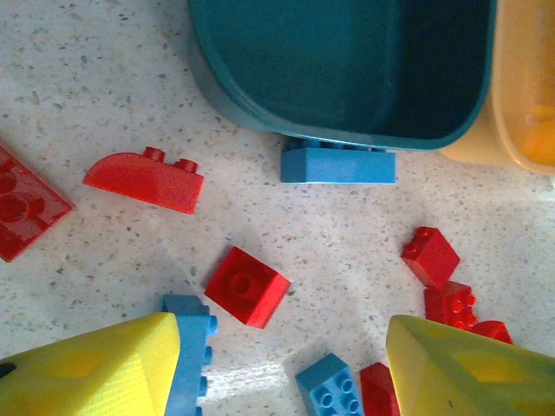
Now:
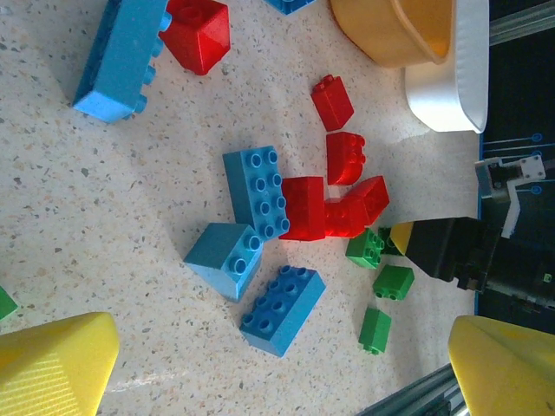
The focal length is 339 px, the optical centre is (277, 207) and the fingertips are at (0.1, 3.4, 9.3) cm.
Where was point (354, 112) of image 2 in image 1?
[460, 258]
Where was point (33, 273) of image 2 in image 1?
out of view
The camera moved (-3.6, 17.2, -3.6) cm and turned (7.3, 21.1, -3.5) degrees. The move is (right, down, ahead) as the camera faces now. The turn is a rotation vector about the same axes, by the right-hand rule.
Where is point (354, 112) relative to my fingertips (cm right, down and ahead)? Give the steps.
In image 1: (460, 258)
Lens distortion: small
Corrected for the turn = (460, 258) rotated by (-7.3, -21.1, 3.5) degrees = (319, 302)
Disparity in y = 302 − 112 = 190 px
Pixels from centre = 302 − 207 = 95 px
Depth = (focal length × move down − pixels from centre × move ahead) ÷ disparity = (339 × 17.2 − 95 × (-3.6)) ÷ 190 = (5830.8 − (-342)) ÷ 190 = 6172.8 ÷ 190 = 32.5 cm
Right of the camera = (x − centre x) × depth ÷ focal length = (354 − 277) × 32.5 ÷ 339 = 7.4 cm
Down from the camera = (y − centre y) × depth ÷ focal length = (112 − 207) × 32.5 ÷ 339 = -9.1 cm
From the fingertips = (right, down, depth) − fingertips = (7.4, -9.1, 32.5) − (0.1, 3.4, 9.3) = (7.3, -12.5, 23.2) cm
Between the fingers? no
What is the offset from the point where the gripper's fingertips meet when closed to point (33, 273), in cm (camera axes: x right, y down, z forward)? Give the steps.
In image 1: out of view, so can't triangulate
Depth ≈ 15.2 cm
Right of the camera ≈ -11.1 cm
Down from the camera ≈ 3.0 cm
From the fingertips = (right, down, depth) − fingertips = (-11.1, 3.0, 15.2) − (0.1, 3.4, 9.3) = (-11.2, -0.4, 5.9) cm
Between the fingers? no
